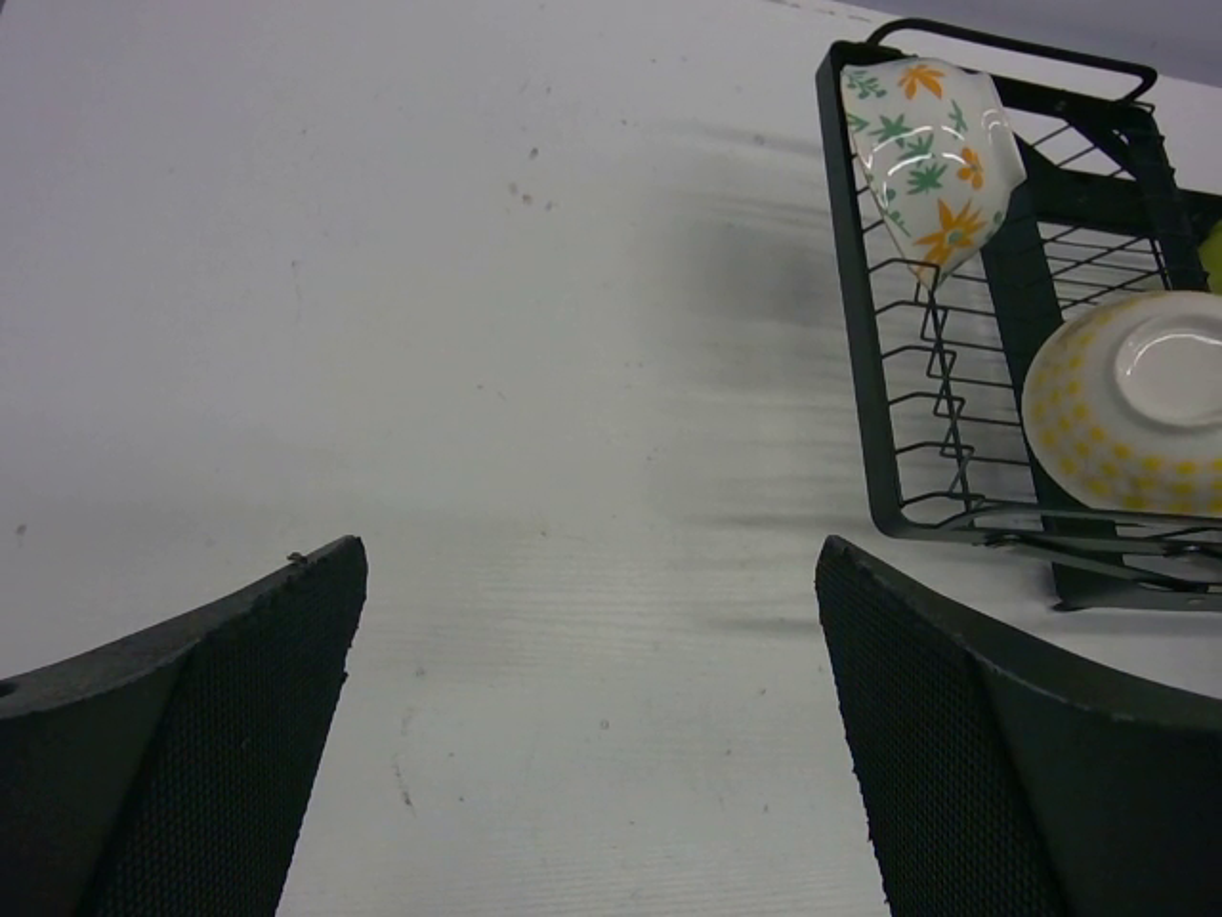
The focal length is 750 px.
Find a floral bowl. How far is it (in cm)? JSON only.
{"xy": [932, 163], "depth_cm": 32.6}
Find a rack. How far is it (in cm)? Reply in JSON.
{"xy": [884, 402], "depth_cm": 31.7}
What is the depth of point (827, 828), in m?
0.376
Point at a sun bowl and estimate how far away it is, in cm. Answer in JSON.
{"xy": [1137, 402], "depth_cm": 32.7}
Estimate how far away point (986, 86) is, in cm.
33.4
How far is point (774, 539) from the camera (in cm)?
42.3
